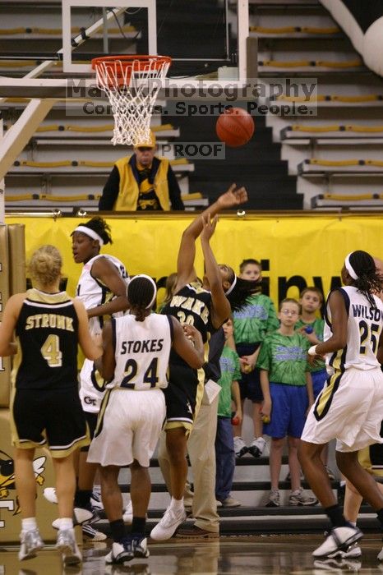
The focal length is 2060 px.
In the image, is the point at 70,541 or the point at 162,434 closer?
the point at 70,541

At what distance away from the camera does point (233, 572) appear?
1194cm

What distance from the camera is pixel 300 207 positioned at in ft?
81.8

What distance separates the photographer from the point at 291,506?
55.6 feet

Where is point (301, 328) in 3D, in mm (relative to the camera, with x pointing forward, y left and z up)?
(17957, -955, -354)

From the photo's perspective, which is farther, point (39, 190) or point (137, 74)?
point (39, 190)

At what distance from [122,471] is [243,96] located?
14.5 ft

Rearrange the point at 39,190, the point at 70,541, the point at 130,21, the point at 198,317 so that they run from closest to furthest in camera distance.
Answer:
the point at 70,541, the point at 198,317, the point at 130,21, the point at 39,190

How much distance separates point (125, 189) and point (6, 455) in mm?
6012

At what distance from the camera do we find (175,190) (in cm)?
1972

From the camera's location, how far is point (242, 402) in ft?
59.7

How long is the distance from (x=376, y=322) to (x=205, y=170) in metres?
12.5

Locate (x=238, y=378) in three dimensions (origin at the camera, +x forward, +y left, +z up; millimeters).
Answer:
(17450, -400, -768)

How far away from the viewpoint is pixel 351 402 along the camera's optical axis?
42.3 ft

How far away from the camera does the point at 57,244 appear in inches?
723

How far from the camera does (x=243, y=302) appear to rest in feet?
51.7

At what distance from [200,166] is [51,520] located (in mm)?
12216

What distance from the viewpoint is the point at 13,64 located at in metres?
14.7

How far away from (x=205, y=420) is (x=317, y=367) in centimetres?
245

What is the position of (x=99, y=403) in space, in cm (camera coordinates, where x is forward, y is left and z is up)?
(1479, 66, -83)

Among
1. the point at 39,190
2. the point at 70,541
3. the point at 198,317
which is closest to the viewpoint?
the point at 70,541

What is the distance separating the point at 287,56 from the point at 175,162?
4576mm

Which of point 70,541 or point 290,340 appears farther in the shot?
point 290,340
